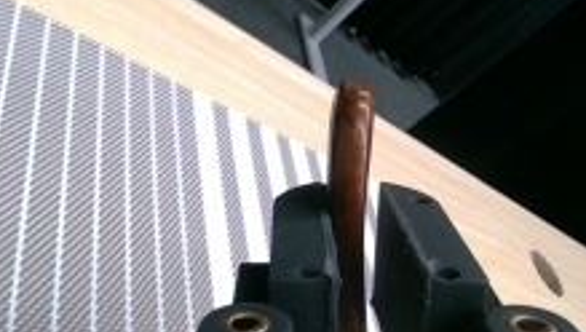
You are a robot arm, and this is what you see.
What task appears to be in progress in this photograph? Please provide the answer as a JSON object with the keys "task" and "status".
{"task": "grasping a brown, glossy, elongated object", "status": "object is between the gripper jaws"}

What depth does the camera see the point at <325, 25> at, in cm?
224.1

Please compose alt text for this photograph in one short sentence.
A black gripper with a slender, glossy brown object between its jaws above a wooden table with a striped cloth or mat.

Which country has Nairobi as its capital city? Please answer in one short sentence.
Nairobi is the capital city of Kenya.

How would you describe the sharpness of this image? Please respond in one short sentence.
The image is rather soft and slightly blurry, with little fine detail.

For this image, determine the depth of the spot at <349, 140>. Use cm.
9.1

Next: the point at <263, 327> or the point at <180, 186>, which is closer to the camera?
point at <263, 327>

